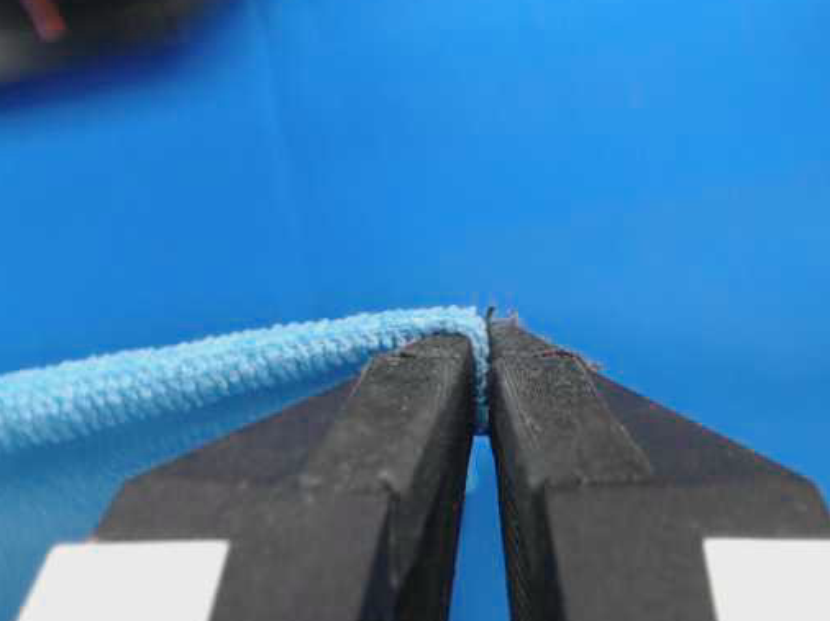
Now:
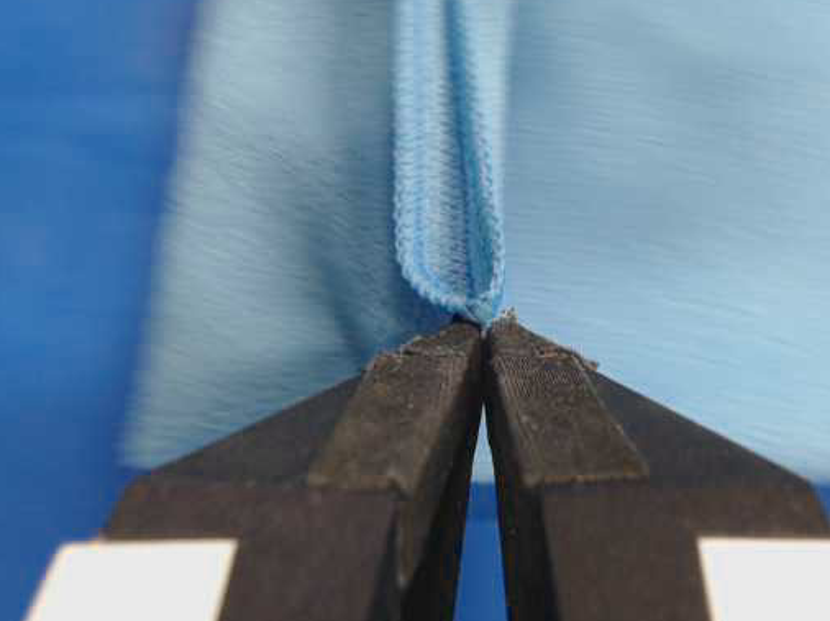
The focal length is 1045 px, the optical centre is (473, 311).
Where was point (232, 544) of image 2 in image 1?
on the gripper
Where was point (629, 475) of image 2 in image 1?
on the gripper
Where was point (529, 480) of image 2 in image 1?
on the gripper
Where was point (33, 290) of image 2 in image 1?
out of view
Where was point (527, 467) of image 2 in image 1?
on the gripper
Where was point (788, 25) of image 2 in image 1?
out of view
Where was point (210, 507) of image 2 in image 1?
on the gripper
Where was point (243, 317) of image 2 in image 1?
out of view
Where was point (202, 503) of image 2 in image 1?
on the gripper
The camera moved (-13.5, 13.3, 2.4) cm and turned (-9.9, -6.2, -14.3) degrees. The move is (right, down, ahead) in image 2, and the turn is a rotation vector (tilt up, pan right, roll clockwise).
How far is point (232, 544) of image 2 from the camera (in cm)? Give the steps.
In image 1: it moves with the camera, so can't triangulate
Depth by eye ≈ 8.7 cm
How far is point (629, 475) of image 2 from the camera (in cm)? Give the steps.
In image 1: it moves with the camera, so can't triangulate
Depth by eye ≈ 9.6 cm
